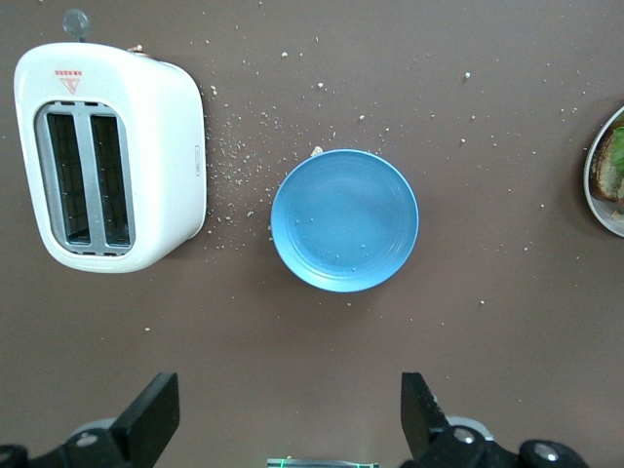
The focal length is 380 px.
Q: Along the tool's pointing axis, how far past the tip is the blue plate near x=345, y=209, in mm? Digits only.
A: 363
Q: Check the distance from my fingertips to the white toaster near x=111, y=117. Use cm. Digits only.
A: 32.4
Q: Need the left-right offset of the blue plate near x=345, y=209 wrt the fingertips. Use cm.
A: right by 5.1
